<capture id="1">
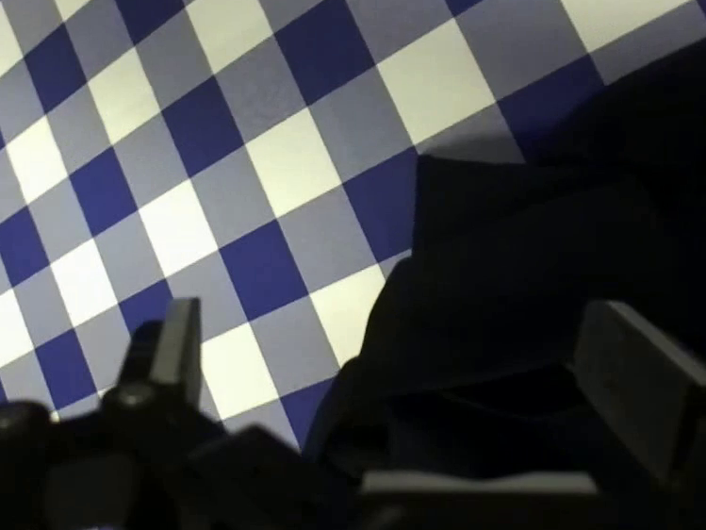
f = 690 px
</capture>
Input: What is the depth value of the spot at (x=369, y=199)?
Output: That's 34.1 cm.
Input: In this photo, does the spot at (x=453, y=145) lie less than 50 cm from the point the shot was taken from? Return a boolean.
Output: True
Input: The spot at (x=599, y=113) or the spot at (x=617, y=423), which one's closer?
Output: I'd say the spot at (x=617, y=423).
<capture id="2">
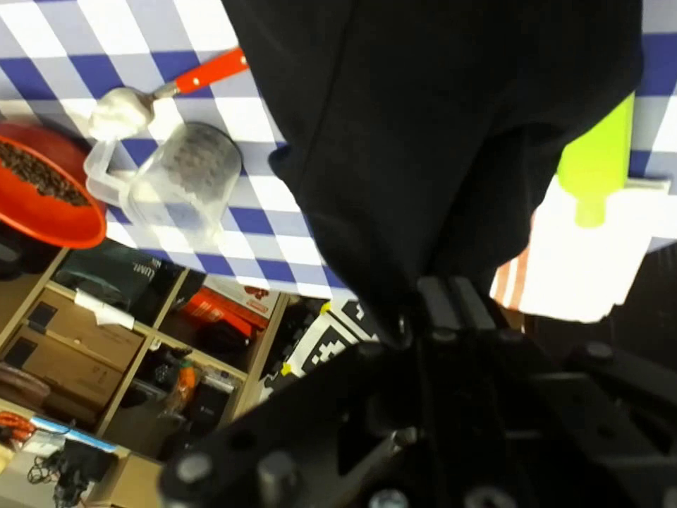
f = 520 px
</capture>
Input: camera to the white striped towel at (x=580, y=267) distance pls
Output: Roughly 42.8 cm from the viewpoint.
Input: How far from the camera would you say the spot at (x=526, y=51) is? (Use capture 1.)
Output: Estimated at 30.7 cm.
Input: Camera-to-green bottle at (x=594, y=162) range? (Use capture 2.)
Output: About 33.7 cm.
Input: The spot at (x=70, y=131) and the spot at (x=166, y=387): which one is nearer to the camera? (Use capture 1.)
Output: It's the spot at (x=166, y=387).
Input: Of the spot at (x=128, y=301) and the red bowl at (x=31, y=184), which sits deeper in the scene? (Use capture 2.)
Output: The spot at (x=128, y=301) lies farther out.
